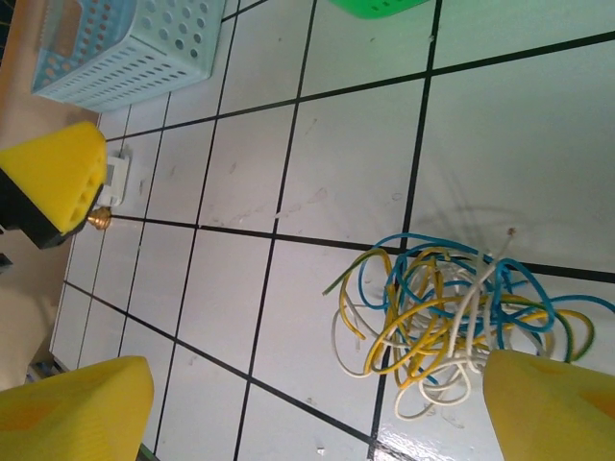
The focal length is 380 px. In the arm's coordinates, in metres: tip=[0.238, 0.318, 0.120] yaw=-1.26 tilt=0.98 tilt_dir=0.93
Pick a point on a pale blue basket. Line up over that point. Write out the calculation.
Pale blue basket: at (131, 52)
Where the gripper would land: (451, 359)
Gap right in the image ≈ -0.220 m
Gap up in the image ≈ 0.245 m
Image right, in the arm's axes = (cos(yaw), sin(yaw)) = (cos(-1.26), sin(-1.26)) = (0.306, -0.952)
Image up, in the arm's axes = (-sin(yaw), cos(yaw)) = (0.952, 0.306)
Move = gap right × image right + gap up × image up = -0.220 × (0.306, -0.952) + 0.245 × (0.952, 0.306) = (0.166, 0.284) m
Goal = tip + move = (0.238, 0.318) + (0.166, 0.284) = (0.404, 0.602) m
Distance to move = √(0.166² + 0.284²) = 0.329 m
Lined up before moving (within 0.02 m)? 0.329 ≥ 0.02, so no
